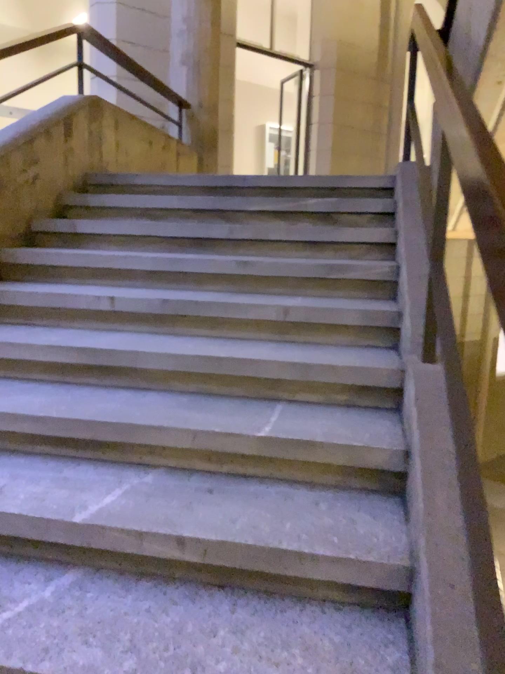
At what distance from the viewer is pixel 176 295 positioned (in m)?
2.36

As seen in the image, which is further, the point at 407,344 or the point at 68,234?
the point at 68,234

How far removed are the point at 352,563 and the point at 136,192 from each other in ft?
8.58

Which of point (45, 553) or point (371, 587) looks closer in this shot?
point (371, 587)

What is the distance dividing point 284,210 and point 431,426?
1.78m

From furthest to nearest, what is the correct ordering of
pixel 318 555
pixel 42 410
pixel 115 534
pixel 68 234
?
pixel 68 234
pixel 42 410
pixel 115 534
pixel 318 555

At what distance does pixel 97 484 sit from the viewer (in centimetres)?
161

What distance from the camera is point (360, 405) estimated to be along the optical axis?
6.24 ft

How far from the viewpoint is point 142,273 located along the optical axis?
272 centimetres

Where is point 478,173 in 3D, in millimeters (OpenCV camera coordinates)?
(412, -282, 1022)

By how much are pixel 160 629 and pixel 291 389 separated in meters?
0.93

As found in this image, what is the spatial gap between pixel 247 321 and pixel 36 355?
0.83 m

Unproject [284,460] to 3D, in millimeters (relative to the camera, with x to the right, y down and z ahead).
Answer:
(97, 391, 1683)

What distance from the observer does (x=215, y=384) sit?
6.68 ft

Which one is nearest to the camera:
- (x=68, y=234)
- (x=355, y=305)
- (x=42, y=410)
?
(x=42, y=410)

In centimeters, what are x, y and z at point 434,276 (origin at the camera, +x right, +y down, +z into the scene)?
(51, -15, 158)

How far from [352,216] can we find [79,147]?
184cm

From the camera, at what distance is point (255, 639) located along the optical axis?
48.7 inches

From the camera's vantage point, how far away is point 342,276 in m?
2.54

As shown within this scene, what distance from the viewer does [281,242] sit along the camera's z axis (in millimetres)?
2859

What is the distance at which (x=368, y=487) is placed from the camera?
5.34 feet

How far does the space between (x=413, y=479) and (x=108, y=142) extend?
3.37 m

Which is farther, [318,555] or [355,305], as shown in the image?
[355,305]
